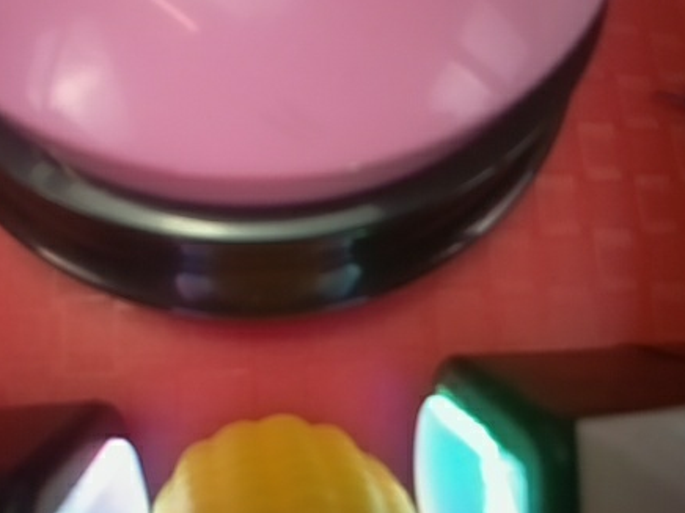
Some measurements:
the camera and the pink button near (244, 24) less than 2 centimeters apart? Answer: no
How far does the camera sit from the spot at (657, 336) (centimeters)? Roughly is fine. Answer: 8 centimeters
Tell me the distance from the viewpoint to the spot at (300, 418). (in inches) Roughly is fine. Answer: 3 inches
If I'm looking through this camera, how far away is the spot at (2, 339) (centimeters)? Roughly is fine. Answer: 6 centimeters
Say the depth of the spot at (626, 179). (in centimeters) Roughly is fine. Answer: 8 centimeters
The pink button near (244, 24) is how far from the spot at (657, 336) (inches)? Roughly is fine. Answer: 3 inches
